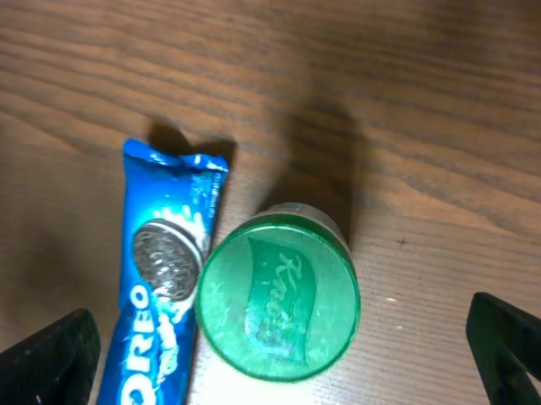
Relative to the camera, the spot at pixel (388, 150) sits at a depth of 21 cm.
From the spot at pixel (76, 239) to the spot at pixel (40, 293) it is 5 cm.
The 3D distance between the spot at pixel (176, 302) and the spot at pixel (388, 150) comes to 15 cm.
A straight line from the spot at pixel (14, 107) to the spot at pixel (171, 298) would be 17 cm long.
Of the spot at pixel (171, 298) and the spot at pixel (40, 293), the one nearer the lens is the spot at pixel (171, 298).
